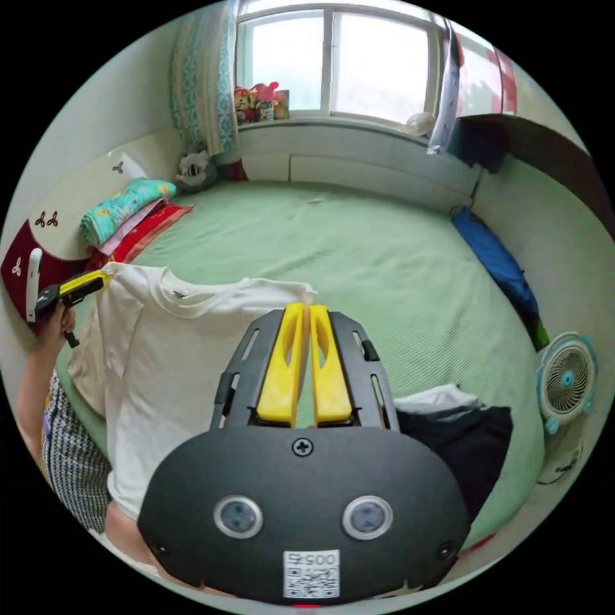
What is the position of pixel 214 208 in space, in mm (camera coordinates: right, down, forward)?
(-476, -520, 749)

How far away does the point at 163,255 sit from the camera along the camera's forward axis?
52.9cm

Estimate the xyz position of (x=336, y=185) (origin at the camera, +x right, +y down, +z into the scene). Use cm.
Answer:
(17.1, -77.9, 94.5)

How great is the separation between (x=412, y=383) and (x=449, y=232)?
2.690ft

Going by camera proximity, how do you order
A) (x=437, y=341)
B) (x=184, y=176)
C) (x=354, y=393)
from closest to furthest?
(x=354, y=393) < (x=437, y=341) < (x=184, y=176)

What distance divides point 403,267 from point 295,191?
0.743 meters

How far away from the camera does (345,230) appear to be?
0.606 m

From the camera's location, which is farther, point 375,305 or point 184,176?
point 184,176

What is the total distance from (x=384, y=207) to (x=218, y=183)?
114.4 cm

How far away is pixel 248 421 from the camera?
0.183 ft

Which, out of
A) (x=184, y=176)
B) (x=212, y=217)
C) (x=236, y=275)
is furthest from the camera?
(x=184, y=176)

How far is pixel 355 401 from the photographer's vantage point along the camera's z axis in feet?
0.204

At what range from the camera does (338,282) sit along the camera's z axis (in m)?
0.436

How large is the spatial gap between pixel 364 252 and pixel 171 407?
2.073 feet

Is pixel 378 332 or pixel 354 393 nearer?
pixel 354 393

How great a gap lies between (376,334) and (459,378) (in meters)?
0.215

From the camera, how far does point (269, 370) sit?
7.4cm

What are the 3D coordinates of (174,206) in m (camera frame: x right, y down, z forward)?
(-0.718, -0.558, 0.698)

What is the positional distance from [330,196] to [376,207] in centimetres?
24.9

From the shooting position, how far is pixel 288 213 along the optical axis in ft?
2.249

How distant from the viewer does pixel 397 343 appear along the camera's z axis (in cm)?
33.4

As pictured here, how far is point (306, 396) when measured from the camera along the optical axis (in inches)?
10.64

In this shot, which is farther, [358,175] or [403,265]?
[358,175]
